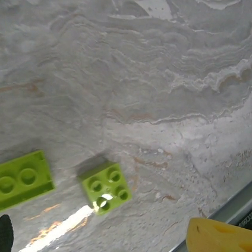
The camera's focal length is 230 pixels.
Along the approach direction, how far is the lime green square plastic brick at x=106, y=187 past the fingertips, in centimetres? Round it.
Roughly 8 centimetres.
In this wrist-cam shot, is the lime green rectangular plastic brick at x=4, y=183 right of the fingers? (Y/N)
N
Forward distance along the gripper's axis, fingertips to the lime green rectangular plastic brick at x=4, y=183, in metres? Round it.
0.07 metres ahead.
